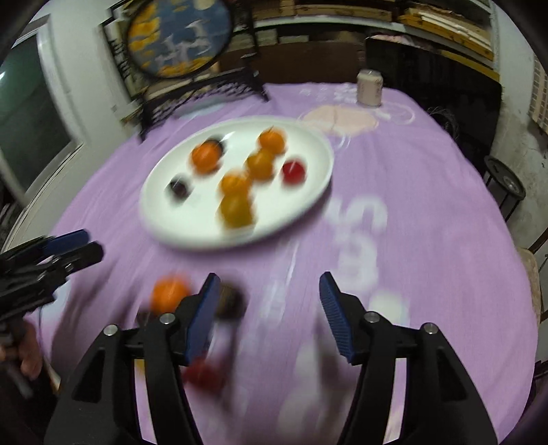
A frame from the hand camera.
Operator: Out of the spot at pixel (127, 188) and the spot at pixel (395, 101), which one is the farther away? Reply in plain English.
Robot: Comparing the spot at pixel (127, 188) with the spot at pixel (395, 101), the object at greater depth is the spot at pixel (395, 101).
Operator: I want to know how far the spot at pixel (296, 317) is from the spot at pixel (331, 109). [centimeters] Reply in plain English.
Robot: Measured in 3D, the distance from the spot at pixel (296, 317) to the spot at pixel (331, 109) is 42.4 cm.
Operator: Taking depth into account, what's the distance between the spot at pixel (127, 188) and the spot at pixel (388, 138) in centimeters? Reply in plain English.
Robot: A straight line from the spot at pixel (127, 188) to the spot at pixel (388, 138) would be 46.9 cm long.
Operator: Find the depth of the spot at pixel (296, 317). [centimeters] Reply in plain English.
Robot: From where the picture was taken, the spot at pixel (296, 317) is about 15.7 cm away.
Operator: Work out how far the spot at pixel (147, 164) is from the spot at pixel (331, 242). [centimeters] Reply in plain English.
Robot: The estimated distance from the spot at pixel (331, 242) to the spot at pixel (147, 164) is 37.3 cm.
